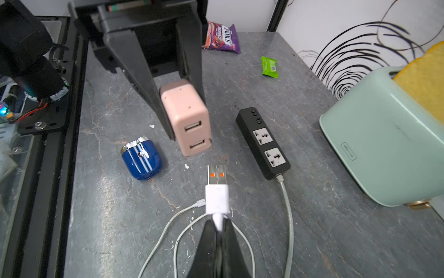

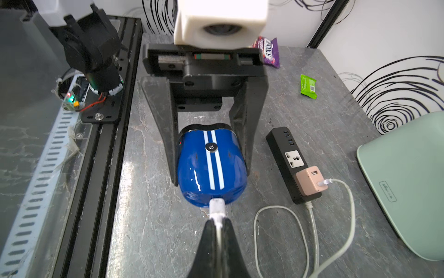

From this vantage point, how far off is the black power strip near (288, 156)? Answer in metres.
Maybe 0.340 m.
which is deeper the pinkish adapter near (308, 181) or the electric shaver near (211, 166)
The pinkish adapter is more distant.
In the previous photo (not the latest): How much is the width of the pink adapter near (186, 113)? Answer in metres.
Just about 0.026 m.
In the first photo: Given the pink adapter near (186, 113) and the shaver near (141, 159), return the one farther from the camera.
I'd go with the shaver.
